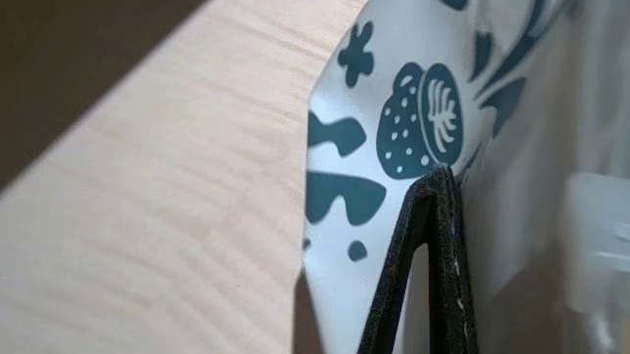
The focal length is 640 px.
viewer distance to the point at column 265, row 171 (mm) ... 293
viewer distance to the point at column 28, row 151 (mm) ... 293
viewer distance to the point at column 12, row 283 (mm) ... 262
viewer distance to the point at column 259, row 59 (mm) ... 326
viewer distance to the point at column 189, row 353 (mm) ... 250
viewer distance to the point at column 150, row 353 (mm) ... 250
